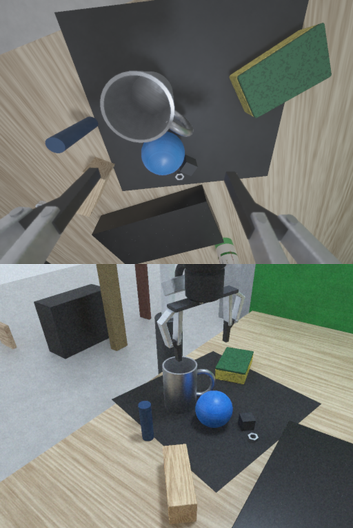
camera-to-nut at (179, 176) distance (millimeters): 272
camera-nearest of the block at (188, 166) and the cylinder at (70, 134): cylinder
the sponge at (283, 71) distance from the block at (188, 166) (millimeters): 191
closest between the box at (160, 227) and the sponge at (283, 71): sponge
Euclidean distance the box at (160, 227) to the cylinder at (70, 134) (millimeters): 243
